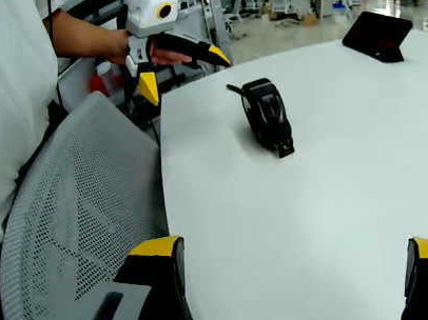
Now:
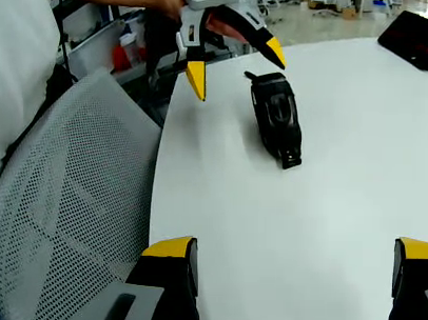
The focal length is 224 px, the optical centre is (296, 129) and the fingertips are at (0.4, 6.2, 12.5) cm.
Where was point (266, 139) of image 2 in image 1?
[260, 135]
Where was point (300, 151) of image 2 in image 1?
[292, 142]
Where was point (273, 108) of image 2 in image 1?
[265, 106]
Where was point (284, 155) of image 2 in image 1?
[279, 146]
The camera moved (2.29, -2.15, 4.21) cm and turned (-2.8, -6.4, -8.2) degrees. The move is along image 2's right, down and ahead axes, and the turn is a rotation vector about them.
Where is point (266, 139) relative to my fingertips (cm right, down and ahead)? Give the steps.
In image 1: (260, 135)
Lens distortion: small
Corrected for the turn = (260, 135) rotated by (2.8, 6.4, 8.2) degrees = (286, 121)
Disparity in x = 286 - 266 = 20 px
Pixels from centre = 286 - 296 = -10 px
Depth = (focal length * move right - pixels from centre * move ahead) / disparity = (224 * 2.29 - (-10) * 4.21) / 20 = (512.96 - (-42.1)) / 20 = 555.06 / 20 = 27.8 cm
Right of the camera = (x - centre x) * depth / focal length = (266 - 296) * 27.8 / 224 = -3.7 cm
Down from the camera = (y - centre y) * depth / focal length = (139 - 129) * 27.8 / 224 = 1.2 cm
Offset = (right, down, depth) - fingertips = (-3.7, 1.2, 27.8) - (0.4, 6.2, 12.5) = (-4.1, -5.0, 15.3) cm
Is that point where the fingertips would close? no
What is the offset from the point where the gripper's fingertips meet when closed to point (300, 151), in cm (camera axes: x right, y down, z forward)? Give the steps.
In image 1: (292, 142)
Lens distortion: small
Corrected for the turn = (292, 142) rotated by (2.8, 6.4, 8.2) degrees = (316, 132)
Disparity in y = 132 - 151 = -19 px
Pixels from centre = 132 - 129 = 3 px
Depth = (focal length * move down - pixels from centre * move ahead) / disparity = (224 * (-2.15) - 3 * 4.21) / (-19) = (-481.6 - 12.63) / (-19) = -494.23 / (-19) = 26.0 cm
Right of the camera ~ 0.4 cm
Down from the camera ~ 2.7 cm
Offset = (right, down, depth) - fingertips = (0.4, 2.7, 26.0) - (0.4, 6.2, 12.5) = (0.0, -3.5, 13.5) cm
Is that point where the fingertips would close? no
